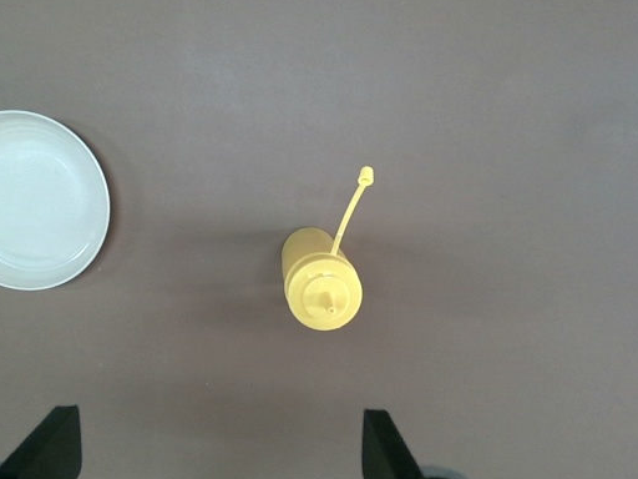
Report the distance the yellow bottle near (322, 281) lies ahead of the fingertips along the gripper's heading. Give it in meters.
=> Around 0.227 meters
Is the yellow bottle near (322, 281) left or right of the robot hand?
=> Right
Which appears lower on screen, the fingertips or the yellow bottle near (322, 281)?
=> The fingertips
